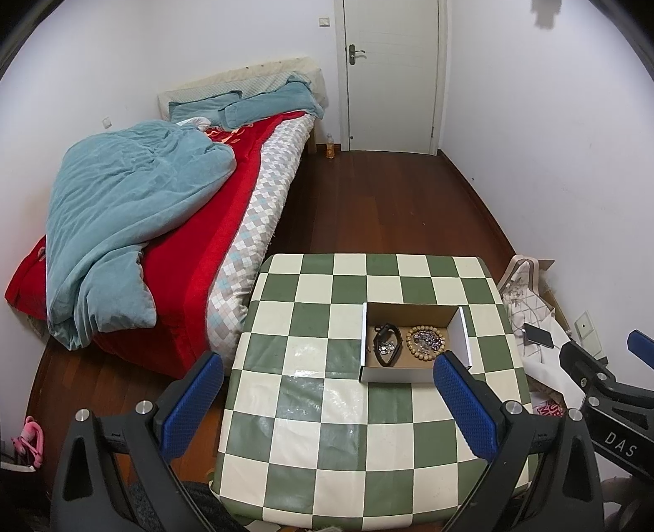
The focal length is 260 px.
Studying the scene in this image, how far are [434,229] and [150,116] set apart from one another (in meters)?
2.78

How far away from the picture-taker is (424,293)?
530 millimetres

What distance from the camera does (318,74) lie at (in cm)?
170.5

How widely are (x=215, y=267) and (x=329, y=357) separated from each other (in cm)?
33.3

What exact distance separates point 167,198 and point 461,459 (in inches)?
37.23

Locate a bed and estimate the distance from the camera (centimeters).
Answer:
[166, 229], 61.8 centimeters

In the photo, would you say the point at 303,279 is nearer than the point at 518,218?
Yes

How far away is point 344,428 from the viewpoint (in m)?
0.35

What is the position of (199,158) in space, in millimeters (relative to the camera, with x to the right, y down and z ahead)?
(-451, -387, 769)

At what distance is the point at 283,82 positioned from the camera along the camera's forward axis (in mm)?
1723

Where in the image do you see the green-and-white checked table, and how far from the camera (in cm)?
(350,424), 35.3 cm

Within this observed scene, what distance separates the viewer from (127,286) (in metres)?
0.43

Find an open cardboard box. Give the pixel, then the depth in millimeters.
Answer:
(458, 318), 415 millimeters

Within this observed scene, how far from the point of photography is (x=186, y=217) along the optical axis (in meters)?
0.67

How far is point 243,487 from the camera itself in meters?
0.27

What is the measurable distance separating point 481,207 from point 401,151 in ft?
3.57

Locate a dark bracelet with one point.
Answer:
(385, 350)

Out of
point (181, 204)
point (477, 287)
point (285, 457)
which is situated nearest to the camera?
point (285, 457)

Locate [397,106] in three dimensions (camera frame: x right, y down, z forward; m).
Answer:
(0.629, -1.438, 1.913)

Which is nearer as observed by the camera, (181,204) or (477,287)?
(477,287)

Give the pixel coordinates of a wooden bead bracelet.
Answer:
[425, 348]

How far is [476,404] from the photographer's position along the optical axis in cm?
6.5
